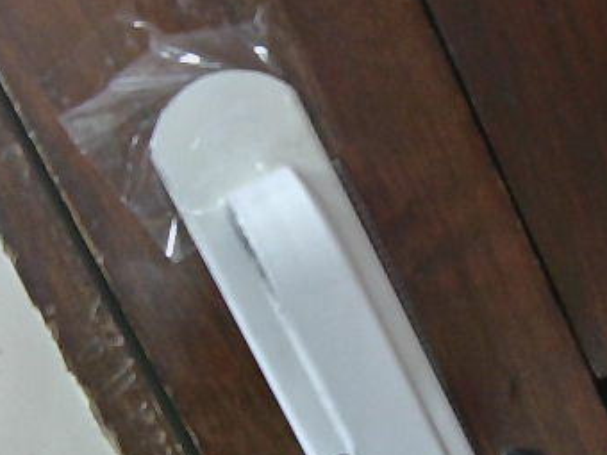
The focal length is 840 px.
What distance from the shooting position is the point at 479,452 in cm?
16.5

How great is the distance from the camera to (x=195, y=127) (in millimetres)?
155

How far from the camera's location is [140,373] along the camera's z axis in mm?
161

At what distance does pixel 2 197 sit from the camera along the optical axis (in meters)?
0.160

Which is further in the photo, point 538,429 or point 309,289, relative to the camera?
point 538,429

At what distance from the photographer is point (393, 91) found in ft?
0.533

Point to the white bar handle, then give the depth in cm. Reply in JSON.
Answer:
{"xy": [313, 298], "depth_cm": 13.6}

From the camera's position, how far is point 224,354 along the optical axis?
0.532 ft

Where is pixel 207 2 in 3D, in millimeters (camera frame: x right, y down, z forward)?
(-17, -42, 160)

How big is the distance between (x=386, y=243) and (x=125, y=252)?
0.163 feet

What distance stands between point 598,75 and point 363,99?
1.86 inches

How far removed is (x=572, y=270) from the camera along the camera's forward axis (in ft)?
0.539

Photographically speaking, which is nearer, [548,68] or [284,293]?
[284,293]

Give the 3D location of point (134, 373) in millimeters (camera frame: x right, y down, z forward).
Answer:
(-32, 28, 161)

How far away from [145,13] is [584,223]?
9.4 cm

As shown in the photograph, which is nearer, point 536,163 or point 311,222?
point 311,222

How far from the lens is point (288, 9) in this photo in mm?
161
